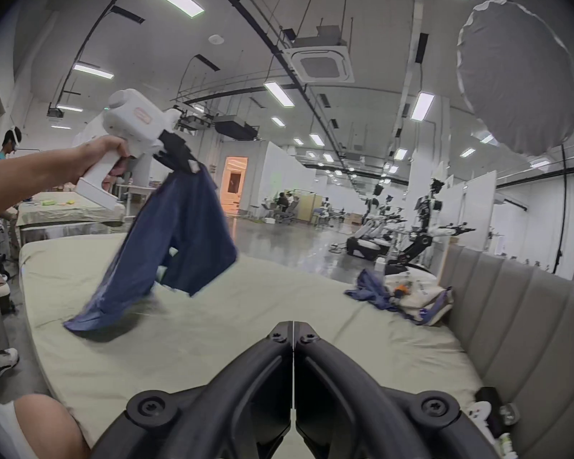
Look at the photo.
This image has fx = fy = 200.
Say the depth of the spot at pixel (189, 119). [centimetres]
I'd estimate 654.8 centimetres.

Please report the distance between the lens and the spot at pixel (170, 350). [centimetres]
Approximately 36.4 centimetres.

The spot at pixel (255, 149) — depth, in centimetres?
I'd estimate 718.3 centimetres.

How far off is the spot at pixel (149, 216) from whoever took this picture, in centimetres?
The camera is 36.2 centimetres from the spot at pixel (149, 216).

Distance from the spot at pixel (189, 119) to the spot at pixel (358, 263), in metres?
Estimated: 7.592 metres.

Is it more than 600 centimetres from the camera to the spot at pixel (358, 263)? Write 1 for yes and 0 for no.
0

